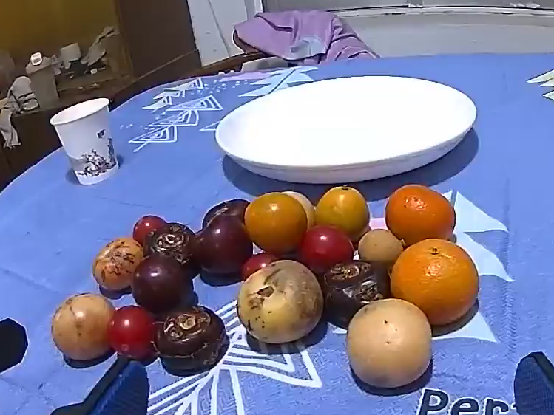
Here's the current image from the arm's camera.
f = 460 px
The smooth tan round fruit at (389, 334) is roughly 39 millimetres across.
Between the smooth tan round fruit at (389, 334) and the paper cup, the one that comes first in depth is the smooth tan round fruit.
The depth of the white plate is 482 millimetres.
